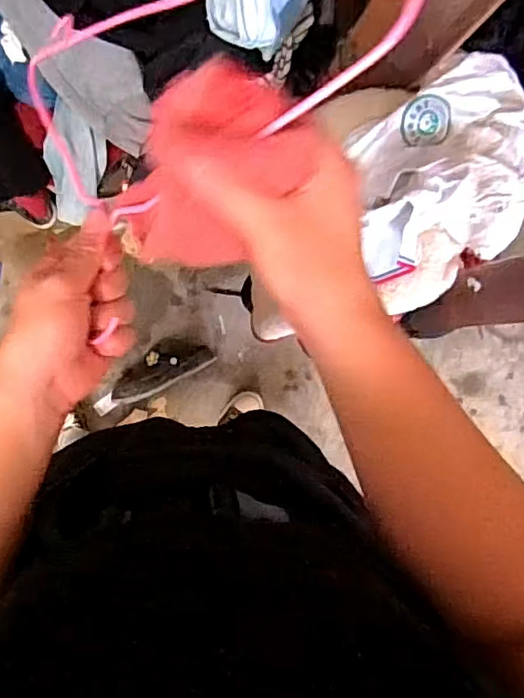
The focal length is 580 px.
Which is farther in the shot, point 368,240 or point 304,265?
point 368,240

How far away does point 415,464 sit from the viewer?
382 millimetres

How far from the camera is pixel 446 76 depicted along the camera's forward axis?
725 mm

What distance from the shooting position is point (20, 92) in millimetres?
845

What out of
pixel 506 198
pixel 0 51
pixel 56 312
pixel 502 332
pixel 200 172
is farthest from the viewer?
pixel 502 332

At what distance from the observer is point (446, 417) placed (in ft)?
1.25

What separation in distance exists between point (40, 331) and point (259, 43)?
1.766 feet

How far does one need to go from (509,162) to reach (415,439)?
19.27 inches

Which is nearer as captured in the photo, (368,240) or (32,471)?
(32,471)

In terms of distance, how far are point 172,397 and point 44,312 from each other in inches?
42.07

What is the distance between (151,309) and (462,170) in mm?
855

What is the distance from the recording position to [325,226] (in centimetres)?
35.5

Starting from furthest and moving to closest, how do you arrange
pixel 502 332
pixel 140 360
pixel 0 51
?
pixel 502 332 → pixel 140 360 → pixel 0 51

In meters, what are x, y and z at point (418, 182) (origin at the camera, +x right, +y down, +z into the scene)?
(0.165, -0.179, 0.704)

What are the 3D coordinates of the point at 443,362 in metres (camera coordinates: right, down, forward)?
(0.429, 0.042, 1.528)

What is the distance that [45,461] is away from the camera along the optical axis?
0.38 m

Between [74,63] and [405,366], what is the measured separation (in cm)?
71.4

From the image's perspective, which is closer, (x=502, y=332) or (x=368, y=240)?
(x=368, y=240)

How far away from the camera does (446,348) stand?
152.5 centimetres

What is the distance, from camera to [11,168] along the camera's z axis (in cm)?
89.7

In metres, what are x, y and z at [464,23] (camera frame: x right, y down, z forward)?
(0.182, -0.302, 0.619)

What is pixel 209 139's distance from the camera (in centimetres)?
34.1

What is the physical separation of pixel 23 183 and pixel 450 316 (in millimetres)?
674
